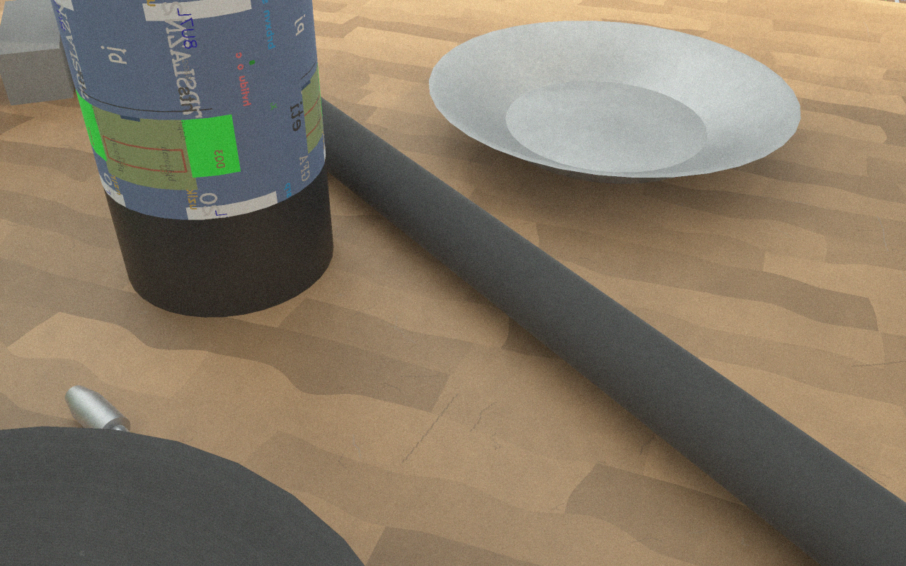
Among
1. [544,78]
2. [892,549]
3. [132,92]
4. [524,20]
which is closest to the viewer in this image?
[892,549]

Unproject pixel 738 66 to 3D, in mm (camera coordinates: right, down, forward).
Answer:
(143, -108, 415)

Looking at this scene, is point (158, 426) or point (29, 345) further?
point (29, 345)

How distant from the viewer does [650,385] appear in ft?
0.762

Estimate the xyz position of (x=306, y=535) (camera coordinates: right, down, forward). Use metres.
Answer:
(-0.034, 0.058, 0.192)

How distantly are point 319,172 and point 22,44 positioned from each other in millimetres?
220

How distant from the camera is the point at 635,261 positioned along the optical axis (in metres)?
0.315

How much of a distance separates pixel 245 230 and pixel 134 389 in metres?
0.060

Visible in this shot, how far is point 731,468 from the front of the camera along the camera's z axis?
0.215 meters

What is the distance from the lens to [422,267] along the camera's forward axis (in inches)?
12.19

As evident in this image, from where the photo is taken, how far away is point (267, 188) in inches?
10.38

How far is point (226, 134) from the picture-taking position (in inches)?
9.69

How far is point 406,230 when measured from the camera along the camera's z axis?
311mm

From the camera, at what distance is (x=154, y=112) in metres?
0.239

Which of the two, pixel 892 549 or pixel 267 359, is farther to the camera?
pixel 267 359

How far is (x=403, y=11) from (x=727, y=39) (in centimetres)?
19.9

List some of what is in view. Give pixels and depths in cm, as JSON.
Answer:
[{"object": "block", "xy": [32, 54], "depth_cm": 40.2}]

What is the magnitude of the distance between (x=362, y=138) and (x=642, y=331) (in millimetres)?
150
